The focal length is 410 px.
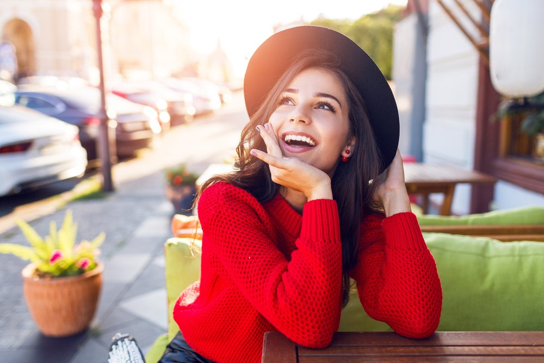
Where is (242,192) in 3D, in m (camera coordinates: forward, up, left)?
(1.37, -0.04, 0.10)

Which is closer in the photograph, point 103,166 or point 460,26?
point 460,26

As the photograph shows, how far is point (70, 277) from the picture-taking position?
8.50 ft

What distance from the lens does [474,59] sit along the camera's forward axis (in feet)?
15.4

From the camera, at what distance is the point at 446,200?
3.77 meters

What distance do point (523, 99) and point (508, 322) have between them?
1.77 m

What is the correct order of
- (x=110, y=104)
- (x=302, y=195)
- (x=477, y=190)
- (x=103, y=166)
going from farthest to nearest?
1. (x=110, y=104)
2. (x=103, y=166)
3. (x=477, y=190)
4. (x=302, y=195)

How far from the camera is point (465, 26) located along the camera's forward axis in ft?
15.8

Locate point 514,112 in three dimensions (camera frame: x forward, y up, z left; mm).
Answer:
(3236, 544, -1910)

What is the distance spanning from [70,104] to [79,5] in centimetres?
2803

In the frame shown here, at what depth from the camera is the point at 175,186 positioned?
17.4ft

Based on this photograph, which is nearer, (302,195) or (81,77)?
(302,195)

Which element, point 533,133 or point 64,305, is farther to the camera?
point 533,133

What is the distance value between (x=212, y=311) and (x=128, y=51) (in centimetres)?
4916

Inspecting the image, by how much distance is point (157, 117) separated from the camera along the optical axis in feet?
33.3

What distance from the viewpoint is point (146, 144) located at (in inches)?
366

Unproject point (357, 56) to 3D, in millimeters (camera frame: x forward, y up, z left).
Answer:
(1473, 449, -305)

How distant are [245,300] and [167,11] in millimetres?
60678

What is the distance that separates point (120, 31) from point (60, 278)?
46.7 m

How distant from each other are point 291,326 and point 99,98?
26.3 ft

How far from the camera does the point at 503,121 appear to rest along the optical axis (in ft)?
14.4

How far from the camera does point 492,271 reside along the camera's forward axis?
170 cm

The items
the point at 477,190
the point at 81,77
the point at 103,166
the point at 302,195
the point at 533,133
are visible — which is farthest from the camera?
the point at 81,77
